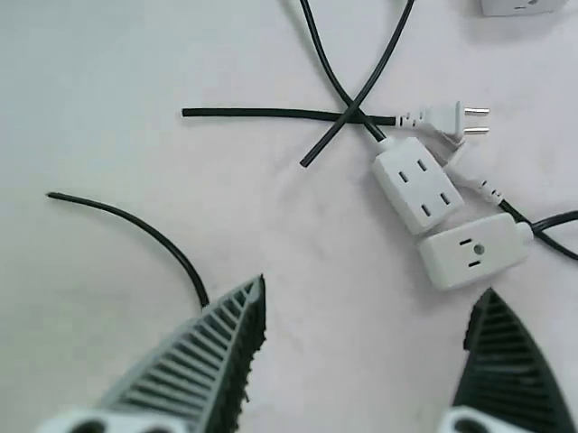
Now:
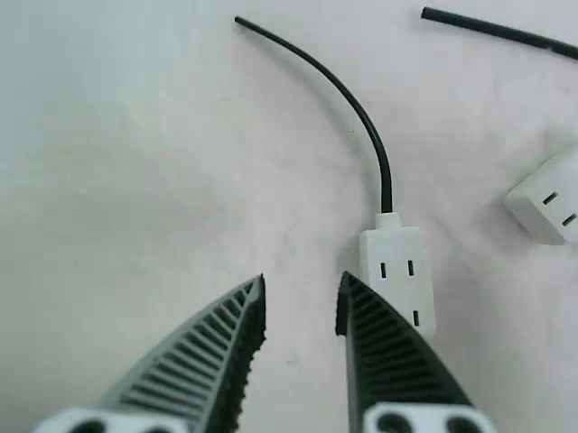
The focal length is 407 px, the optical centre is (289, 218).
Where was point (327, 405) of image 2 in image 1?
out of view
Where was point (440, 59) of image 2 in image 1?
[217, 176]
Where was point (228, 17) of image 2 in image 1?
[42, 195]
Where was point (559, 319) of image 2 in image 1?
[374, 352]
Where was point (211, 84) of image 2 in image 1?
[41, 252]
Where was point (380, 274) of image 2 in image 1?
hidden
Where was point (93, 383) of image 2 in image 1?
out of view
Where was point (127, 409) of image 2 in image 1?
on the gripper
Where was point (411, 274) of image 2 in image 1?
hidden
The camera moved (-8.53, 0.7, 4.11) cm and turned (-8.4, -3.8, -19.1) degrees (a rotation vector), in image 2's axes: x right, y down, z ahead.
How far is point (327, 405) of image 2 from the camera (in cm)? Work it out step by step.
In image 1: out of view, so can't triangulate
Estimated depth ≈ 19.7 cm
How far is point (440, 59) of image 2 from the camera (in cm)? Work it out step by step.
In image 1: (217, 176)
Lens distortion: small
Without the rotation = (217, 176) rotated by (8.4, 3.8, 19.1) degrees = (270, 99)
Disparity in x = 270 − 440 = -170 px
Pixels from centre = 270 − 289 = -19 px
Depth = (focal length × move right − pixels from centre × move ahead) ÷ disparity = (407 × (-8.53) − (-19) × 4.11) ÷ (-170) = (-3471.71 − (-78.09)) ÷ (-170) = -3393.62 ÷ (-170) = 20.0 cm
